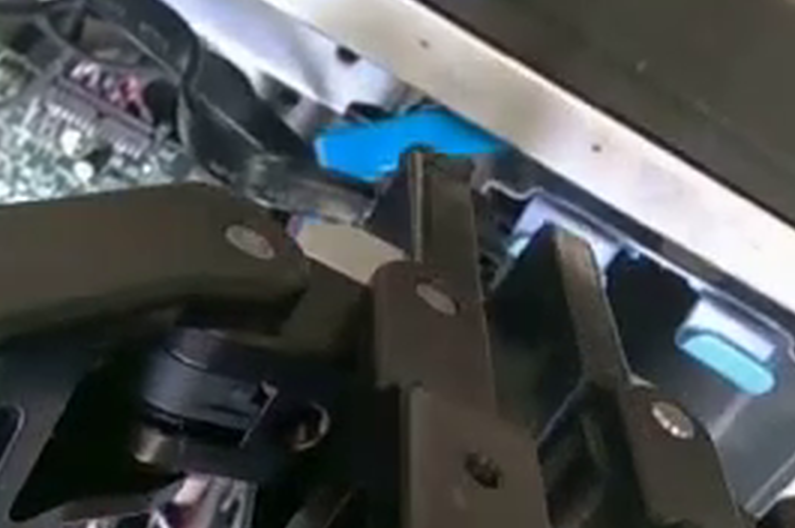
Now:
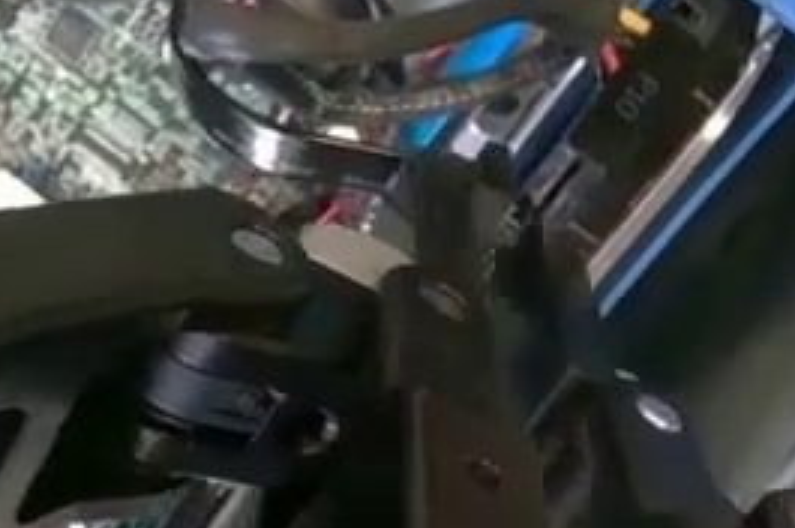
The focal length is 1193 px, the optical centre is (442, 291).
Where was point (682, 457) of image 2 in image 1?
on the gripper
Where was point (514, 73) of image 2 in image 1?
hidden
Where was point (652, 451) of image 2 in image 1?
on the gripper
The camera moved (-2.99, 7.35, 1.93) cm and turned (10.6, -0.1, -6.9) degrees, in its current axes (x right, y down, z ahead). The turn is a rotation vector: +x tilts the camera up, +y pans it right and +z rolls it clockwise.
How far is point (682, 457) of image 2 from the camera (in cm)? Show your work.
In image 1: it moves with the camera, so can't triangulate
Estimated depth ≈ 12.3 cm
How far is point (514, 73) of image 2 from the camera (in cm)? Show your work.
In image 1: hidden, so can't triangulate
Estimated depth ≈ 19.3 cm
